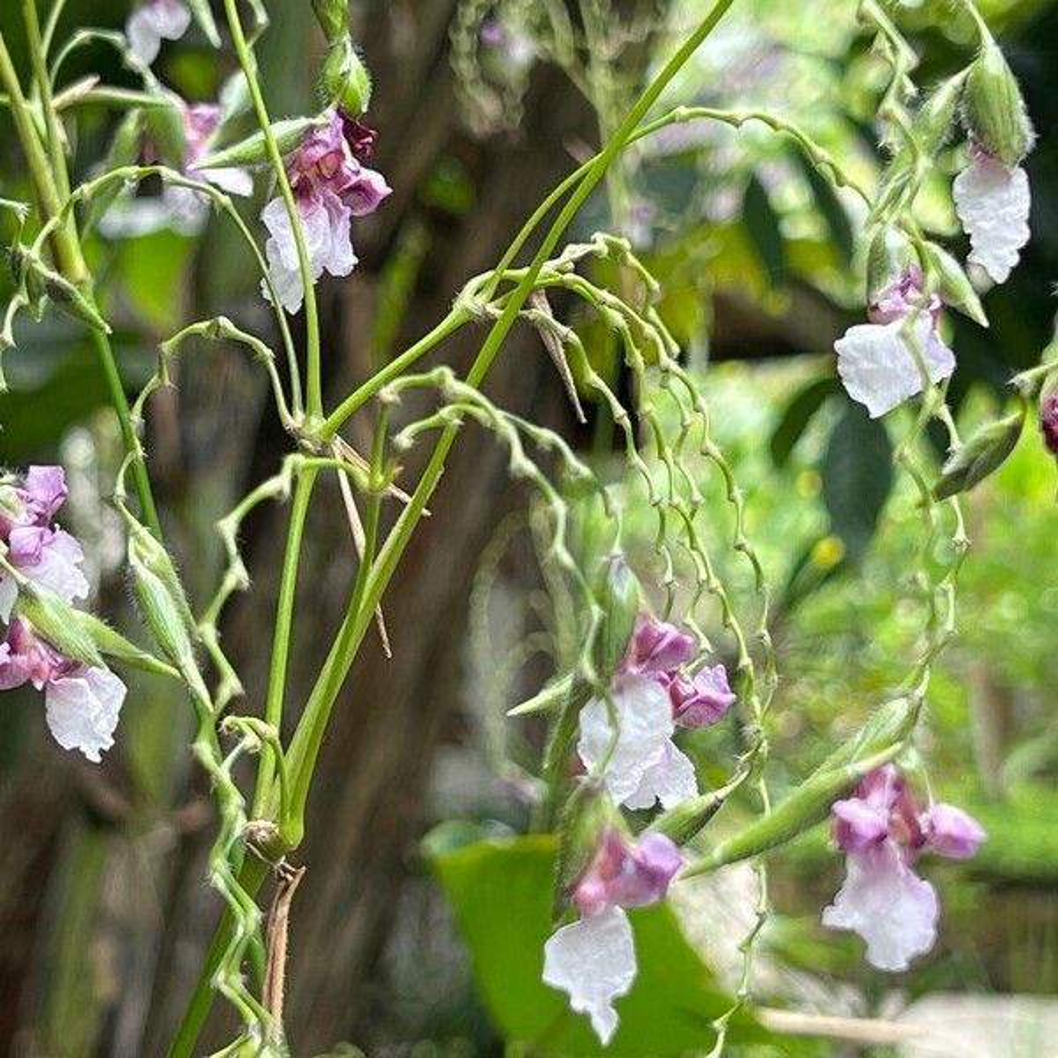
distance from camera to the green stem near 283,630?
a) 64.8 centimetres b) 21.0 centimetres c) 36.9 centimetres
c) 36.9 centimetres
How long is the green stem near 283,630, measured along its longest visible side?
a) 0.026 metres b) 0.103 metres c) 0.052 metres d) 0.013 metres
c) 0.052 metres
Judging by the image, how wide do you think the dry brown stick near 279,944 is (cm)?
0.3 centimetres
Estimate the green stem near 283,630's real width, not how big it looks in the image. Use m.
0.002 metres
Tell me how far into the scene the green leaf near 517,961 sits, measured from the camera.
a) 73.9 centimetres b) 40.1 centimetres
a) 73.9 centimetres
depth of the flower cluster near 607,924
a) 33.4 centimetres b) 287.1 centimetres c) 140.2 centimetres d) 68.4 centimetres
a) 33.4 centimetres
